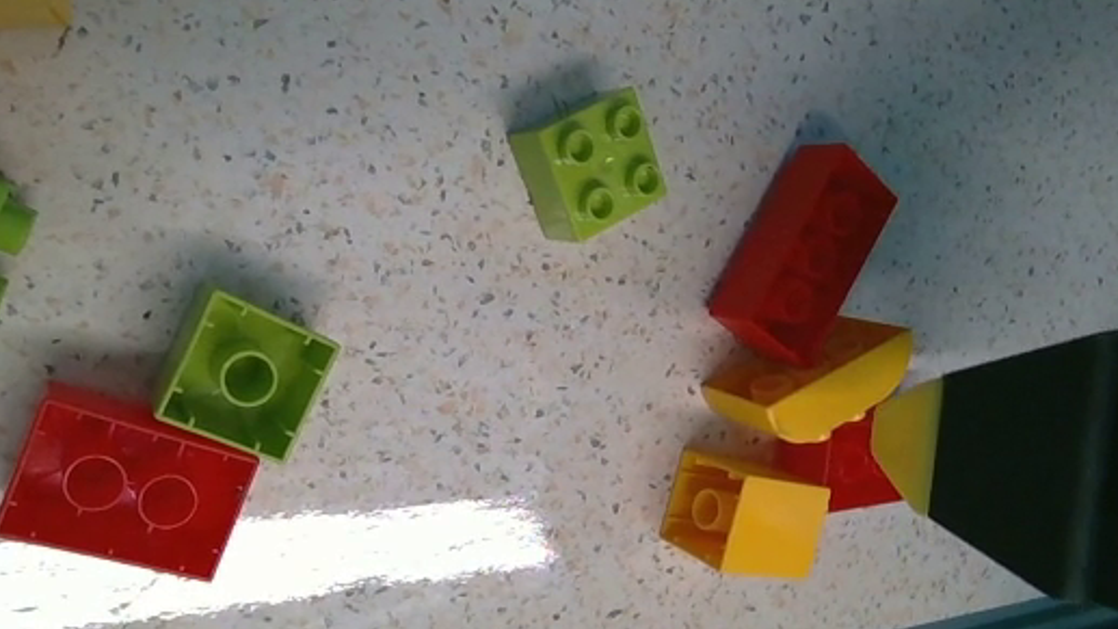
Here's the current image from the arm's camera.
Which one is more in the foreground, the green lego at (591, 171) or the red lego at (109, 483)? The red lego.
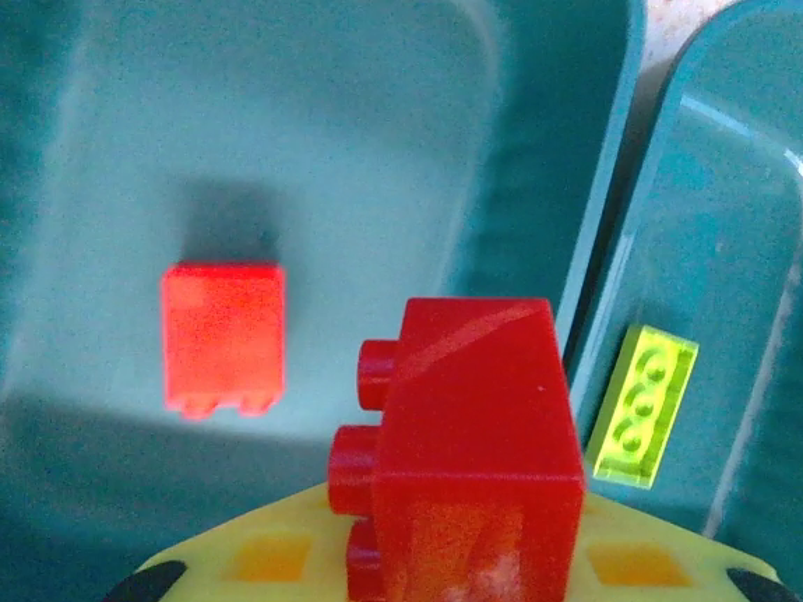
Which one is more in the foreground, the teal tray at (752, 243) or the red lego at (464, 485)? The red lego.
